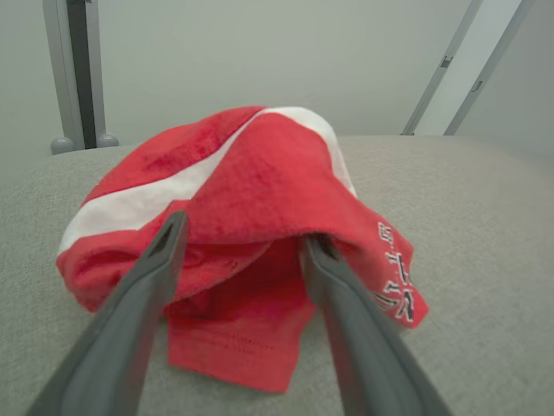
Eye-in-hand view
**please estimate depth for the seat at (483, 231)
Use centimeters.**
About 31.0 cm

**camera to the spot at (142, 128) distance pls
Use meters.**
About 0.574 m

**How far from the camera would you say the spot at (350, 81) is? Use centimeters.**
About 84.4 cm

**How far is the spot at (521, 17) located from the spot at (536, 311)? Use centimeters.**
About 87.3 cm

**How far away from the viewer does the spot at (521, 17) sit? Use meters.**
About 0.745 m

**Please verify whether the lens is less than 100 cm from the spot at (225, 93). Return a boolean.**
True

